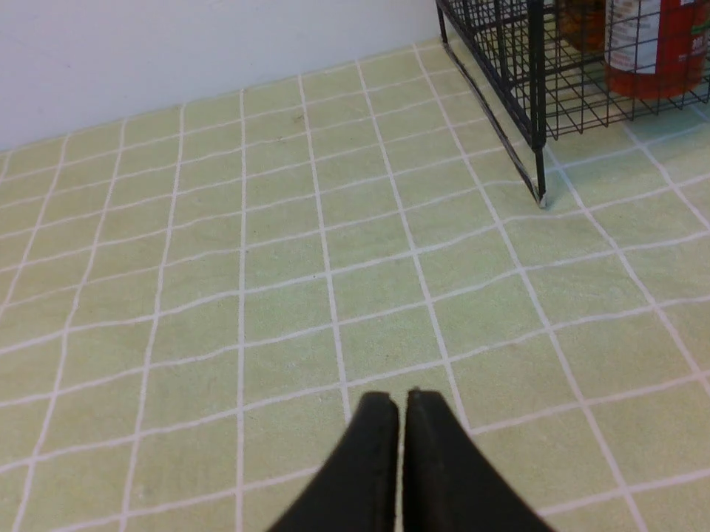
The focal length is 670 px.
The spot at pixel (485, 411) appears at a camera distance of 27.5 cm.
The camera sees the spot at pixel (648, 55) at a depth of 34.5 cm.
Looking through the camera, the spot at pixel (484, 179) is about 39.5 cm away.
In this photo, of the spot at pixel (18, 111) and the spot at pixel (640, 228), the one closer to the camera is the spot at pixel (640, 228).
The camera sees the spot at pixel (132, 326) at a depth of 36.5 cm.
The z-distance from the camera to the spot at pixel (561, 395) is 27.3 cm.
